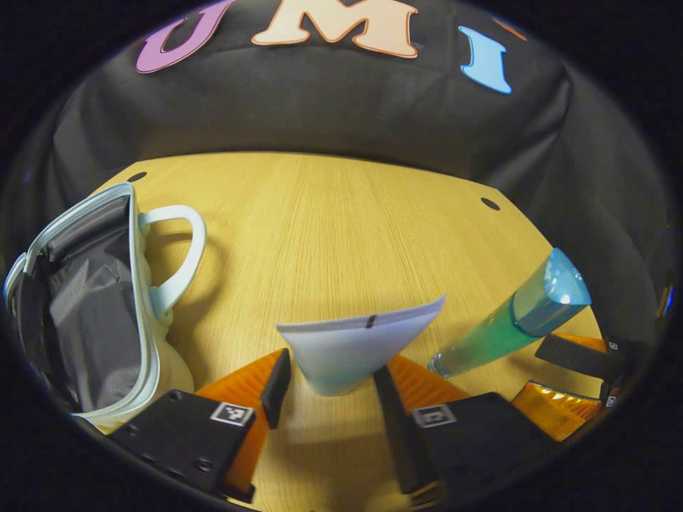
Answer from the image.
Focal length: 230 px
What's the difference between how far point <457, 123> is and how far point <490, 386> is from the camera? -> Approx. 9.4 inches
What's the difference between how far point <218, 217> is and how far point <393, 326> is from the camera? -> Approx. 7.8 inches
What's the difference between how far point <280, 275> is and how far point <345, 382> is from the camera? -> Approx. 4.4 inches
